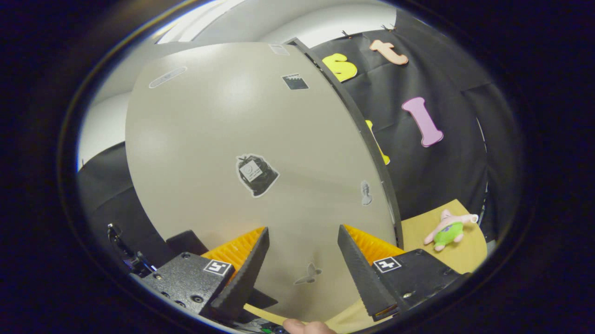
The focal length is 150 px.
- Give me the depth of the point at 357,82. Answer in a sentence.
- The distance between the lens and the point at 357,82 is 0.724 metres.
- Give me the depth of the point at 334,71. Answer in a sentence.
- The distance between the lens and the point at 334,71 is 0.759 metres.
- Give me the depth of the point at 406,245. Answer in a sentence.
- The distance between the lens and the point at 406,245 is 0.454 metres.
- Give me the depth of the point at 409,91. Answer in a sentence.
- The distance between the lens and the point at 409,91 is 0.568 metres.
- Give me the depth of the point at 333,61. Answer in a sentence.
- The distance between the lens and the point at 333,61 is 0.738 metres.
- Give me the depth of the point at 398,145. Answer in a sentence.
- The distance between the lens and the point at 398,145 is 0.687 metres.
